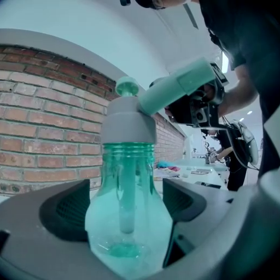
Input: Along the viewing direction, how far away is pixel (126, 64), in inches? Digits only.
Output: 16.8
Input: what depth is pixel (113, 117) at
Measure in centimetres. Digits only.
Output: 7.4
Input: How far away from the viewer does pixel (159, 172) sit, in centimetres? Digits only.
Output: 65.5
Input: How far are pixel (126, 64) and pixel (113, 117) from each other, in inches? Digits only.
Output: 23.4
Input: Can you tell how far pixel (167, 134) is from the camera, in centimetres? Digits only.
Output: 129.2
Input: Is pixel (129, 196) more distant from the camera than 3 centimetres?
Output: yes
